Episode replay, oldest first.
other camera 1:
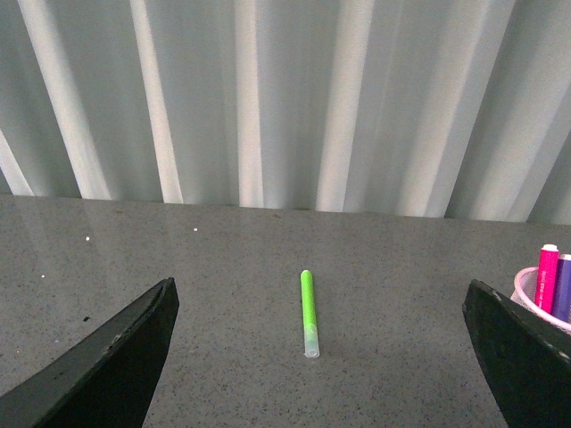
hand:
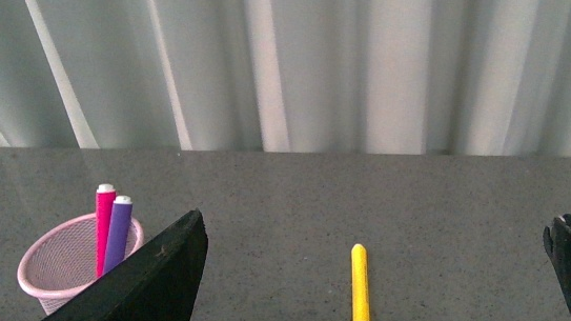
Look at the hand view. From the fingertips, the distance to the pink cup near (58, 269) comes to 37 cm.
